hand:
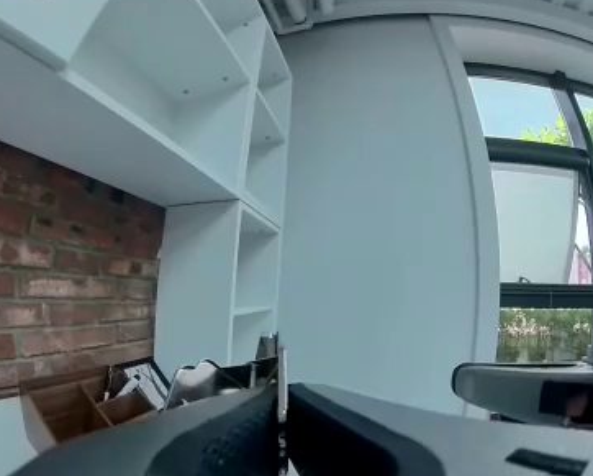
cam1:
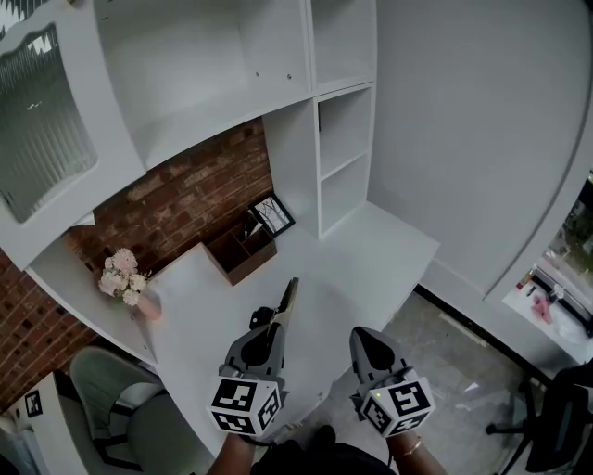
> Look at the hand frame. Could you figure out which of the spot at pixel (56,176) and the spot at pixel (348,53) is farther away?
The spot at pixel (348,53)
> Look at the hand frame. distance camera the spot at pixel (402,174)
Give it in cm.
About 107.1 centimetres
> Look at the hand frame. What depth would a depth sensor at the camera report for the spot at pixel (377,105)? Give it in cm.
About 117.9 centimetres
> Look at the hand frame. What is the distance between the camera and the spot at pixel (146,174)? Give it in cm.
About 42.9 centimetres
